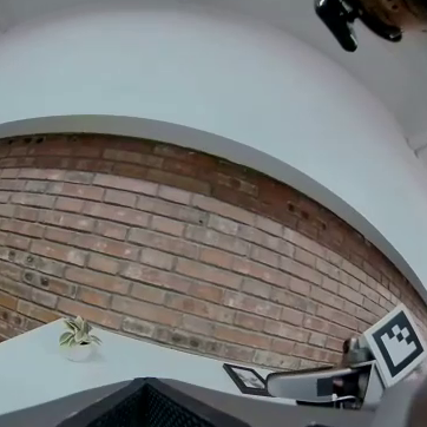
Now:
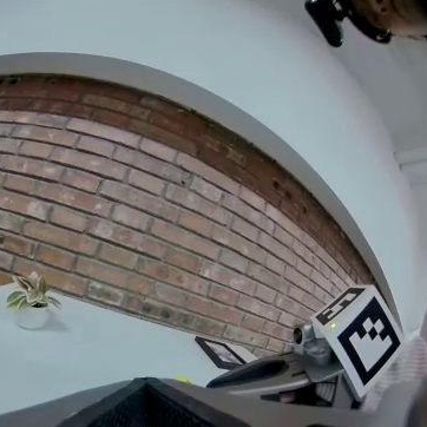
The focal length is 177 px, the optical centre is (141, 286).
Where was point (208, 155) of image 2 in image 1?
[221, 192]
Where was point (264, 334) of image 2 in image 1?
[295, 356]
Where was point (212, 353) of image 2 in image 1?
[238, 379]
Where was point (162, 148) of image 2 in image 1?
[178, 192]
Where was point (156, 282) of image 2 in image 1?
[183, 314]
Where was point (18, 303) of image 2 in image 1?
[68, 342]
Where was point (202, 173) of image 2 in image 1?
[217, 210]
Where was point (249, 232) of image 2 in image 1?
[269, 259]
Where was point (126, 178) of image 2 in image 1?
[150, 224]
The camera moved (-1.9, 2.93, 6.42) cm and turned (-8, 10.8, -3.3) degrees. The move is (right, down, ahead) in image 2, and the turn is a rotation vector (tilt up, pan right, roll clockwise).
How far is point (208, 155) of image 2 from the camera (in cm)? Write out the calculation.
Match in image 1: (221, 192)
Lens distortion: too large to triangulate
Depth by eye ≈ 48.0 cm
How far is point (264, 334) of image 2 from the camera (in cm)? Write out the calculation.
Match in image 1: (295, 356)
Lens distortion: too large to triangulate
Depth by eye ≈ 61.7 cm
